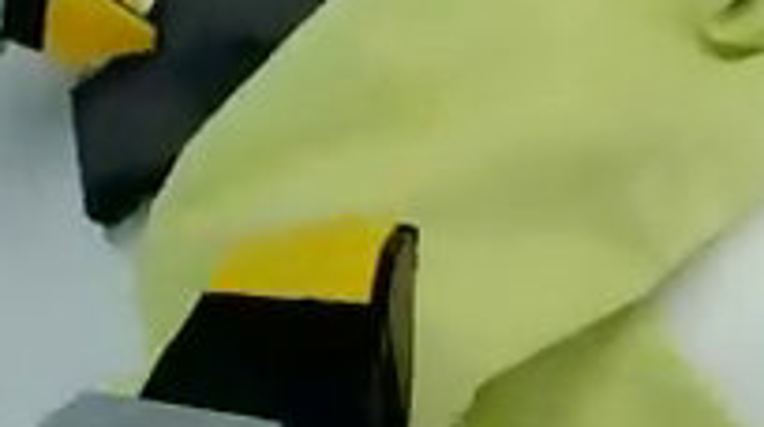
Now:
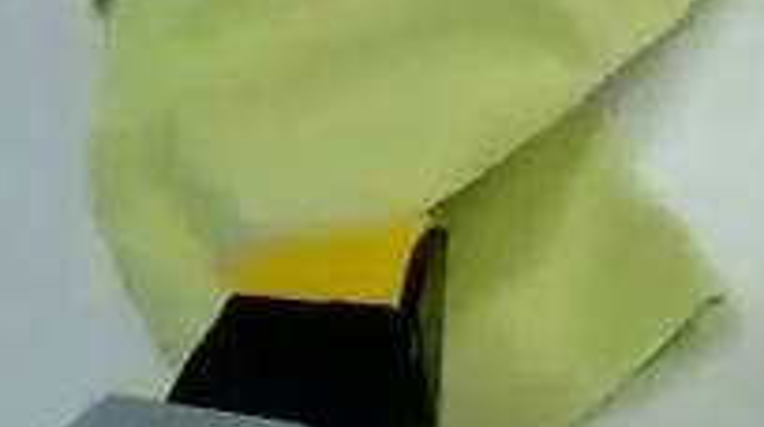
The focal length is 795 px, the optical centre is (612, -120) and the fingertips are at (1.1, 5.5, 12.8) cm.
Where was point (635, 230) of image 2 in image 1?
[679, 411]
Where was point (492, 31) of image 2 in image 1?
[545, 205]
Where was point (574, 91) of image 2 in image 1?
[632, 285]
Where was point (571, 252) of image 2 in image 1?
out of view
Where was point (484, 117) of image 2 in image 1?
[535, 298]
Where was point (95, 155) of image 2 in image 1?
[140, 269]
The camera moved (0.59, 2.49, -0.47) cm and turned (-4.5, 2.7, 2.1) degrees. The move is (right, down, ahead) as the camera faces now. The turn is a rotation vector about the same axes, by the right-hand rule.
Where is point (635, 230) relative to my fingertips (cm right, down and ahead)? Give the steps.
In image 1: (679, 411)
Lens distortion: too large to triangulate
Estimated depth: about 14.2 cm
Right of the camera: about 0.5 cm
Down from the camera: about 6.7 cm
Offset = (right, down, depth) - fingertips = (0.5, 6.7, 14.2) - (1.1, 5.5, 12.8) = (-0.6, 1.2, 1.4) cm
If I closed now, would that point be between the fingertips? maybe
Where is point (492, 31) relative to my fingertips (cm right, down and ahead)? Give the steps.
In image 1: (545, 205)
Lens distortion: too large to triangulate
Estimated depth: about 17.2 cm
Right of the camera = (x - centre x) * depth / focal length = (492 - 612) * 17.2 / 795 = -2.6 cm
Down from the camera = (y - centre y) * depth / focal length = (31 - (-120)) * 17.2 / 795 = 3.3 cm
Offset = (right, down, depth) - fingertips = (-2.6, 3.3, 17.2) - (1.1, 5.5, 12.8) = (-3.7, -2.2, 4.4) cm
If I closed now, would that point be between the fingertips? no
